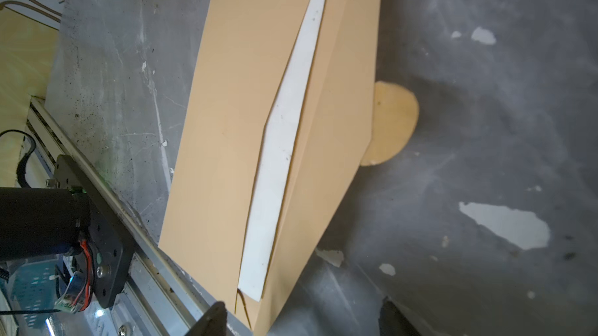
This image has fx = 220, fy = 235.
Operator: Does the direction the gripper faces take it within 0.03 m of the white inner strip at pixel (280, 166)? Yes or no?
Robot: no
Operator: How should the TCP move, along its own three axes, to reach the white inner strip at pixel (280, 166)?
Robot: left by 0.011 m, up by 0.041 m, forward by 0.057 m
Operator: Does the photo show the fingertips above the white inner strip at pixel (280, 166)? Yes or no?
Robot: no
